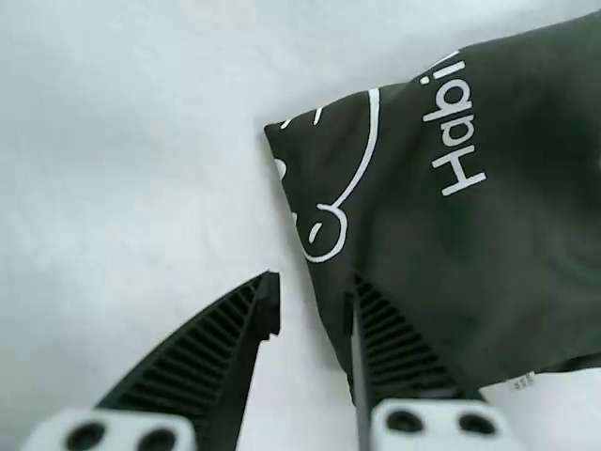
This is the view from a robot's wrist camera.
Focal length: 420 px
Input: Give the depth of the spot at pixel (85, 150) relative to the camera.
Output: roughly 7.7 inches
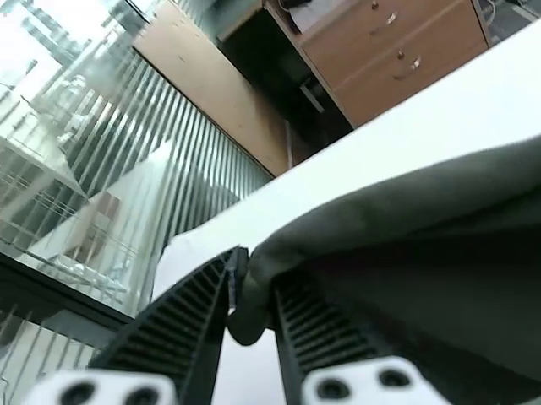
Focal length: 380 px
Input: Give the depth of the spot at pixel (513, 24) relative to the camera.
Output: roughly 61.0 inches
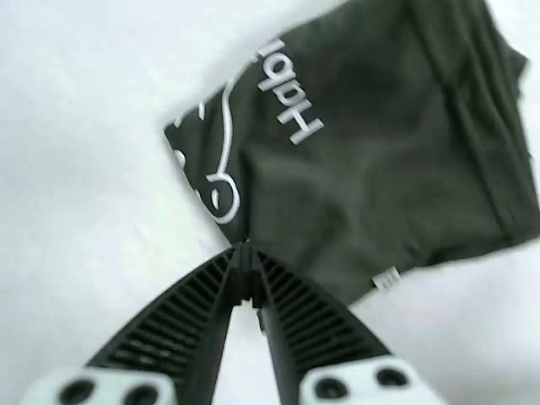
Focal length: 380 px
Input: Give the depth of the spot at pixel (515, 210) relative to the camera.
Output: roughly 8.3 inches
